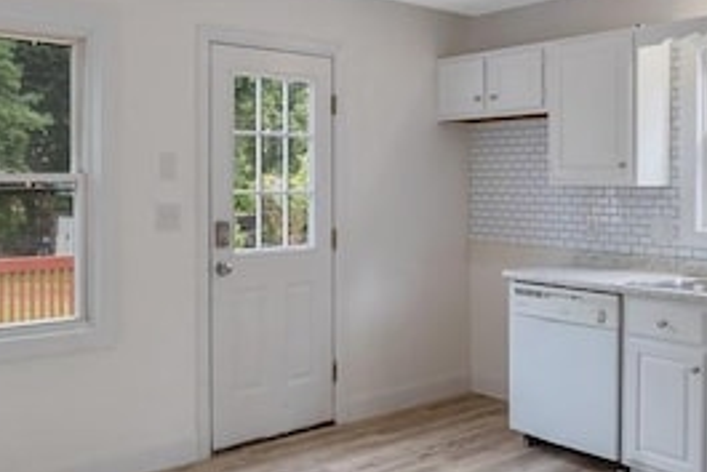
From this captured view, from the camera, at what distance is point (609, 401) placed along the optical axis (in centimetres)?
381

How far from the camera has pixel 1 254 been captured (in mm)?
3532

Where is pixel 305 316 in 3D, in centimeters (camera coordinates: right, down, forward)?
(-26, 43, 450)

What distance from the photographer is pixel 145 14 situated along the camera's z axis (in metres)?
3.79

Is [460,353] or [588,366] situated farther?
[460,353]

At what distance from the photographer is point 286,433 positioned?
4.43 m

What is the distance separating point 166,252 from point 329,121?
121 centimetres

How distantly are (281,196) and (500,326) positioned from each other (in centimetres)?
172

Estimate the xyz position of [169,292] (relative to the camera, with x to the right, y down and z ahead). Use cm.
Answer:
(-88, 26, 394)

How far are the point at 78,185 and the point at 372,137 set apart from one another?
173cm

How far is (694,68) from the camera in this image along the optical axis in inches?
160

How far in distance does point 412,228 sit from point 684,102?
67.5 inches

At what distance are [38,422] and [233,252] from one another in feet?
3.91

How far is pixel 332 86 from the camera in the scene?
14.8ft

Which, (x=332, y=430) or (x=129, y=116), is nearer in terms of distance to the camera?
(x=129, y=116)

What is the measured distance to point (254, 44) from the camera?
417 cm

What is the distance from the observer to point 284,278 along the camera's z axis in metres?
4.39

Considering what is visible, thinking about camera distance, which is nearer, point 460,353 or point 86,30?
point 86,30

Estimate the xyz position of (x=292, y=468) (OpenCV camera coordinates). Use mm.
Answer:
(-289, 1098, 3971)

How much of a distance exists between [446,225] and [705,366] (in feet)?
6.74

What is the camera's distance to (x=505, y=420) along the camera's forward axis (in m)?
4.69
